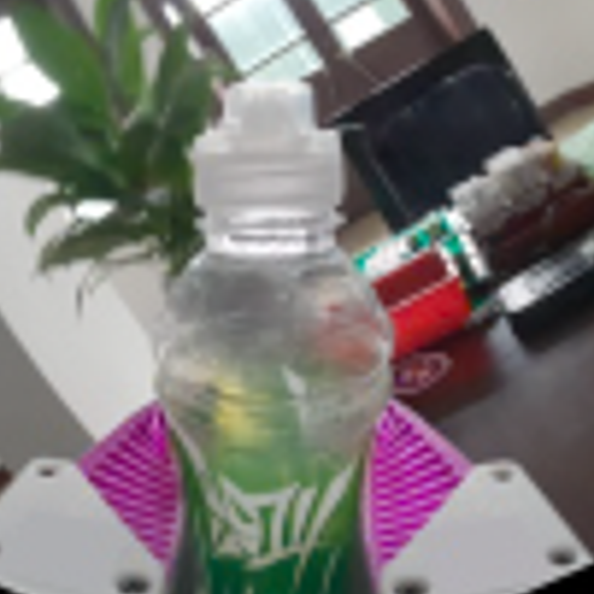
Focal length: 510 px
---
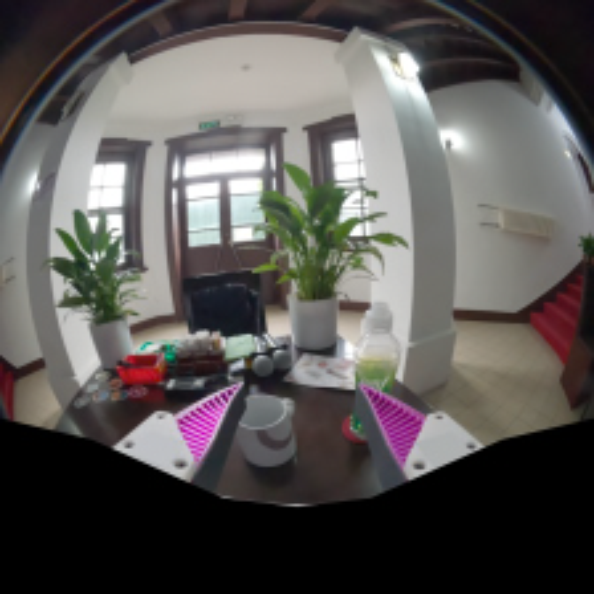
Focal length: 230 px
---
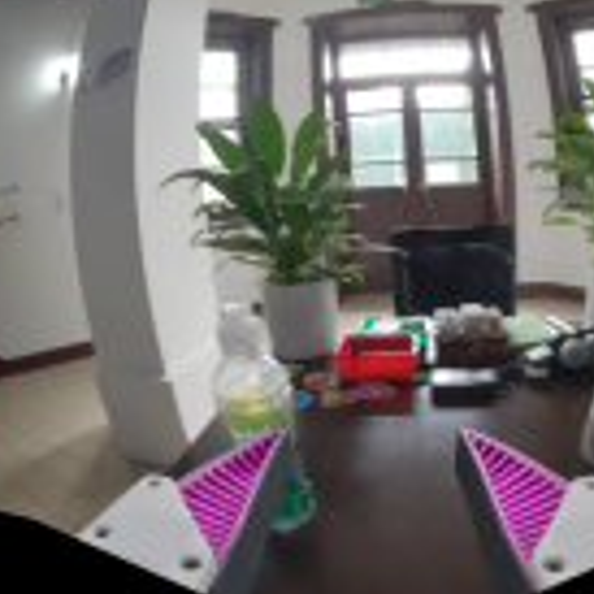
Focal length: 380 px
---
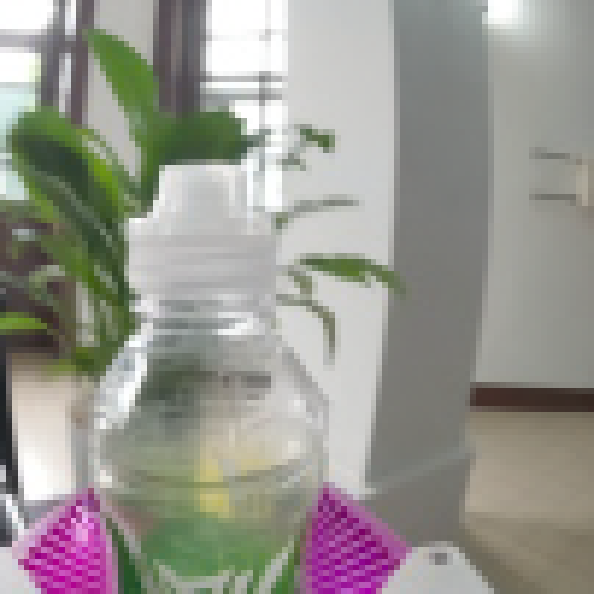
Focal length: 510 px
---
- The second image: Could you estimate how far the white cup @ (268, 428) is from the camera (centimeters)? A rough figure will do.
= 27
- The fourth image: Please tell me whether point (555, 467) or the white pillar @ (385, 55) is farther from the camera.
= point (555, 467)
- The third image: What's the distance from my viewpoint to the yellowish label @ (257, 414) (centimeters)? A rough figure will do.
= 30
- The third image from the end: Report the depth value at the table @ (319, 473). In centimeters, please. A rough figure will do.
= 27
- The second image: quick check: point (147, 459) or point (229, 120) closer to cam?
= point (147, 459)
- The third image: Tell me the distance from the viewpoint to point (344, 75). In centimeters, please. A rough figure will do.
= 354
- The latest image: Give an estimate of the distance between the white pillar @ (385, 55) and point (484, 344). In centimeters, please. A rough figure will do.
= 229
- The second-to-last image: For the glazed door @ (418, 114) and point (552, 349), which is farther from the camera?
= glazed door @ (418, 114)
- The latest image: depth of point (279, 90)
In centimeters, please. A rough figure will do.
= 324
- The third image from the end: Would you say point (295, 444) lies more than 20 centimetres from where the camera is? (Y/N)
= Y
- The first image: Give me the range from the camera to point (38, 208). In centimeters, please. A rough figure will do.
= 65
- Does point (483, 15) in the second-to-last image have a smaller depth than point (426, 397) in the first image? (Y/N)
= N
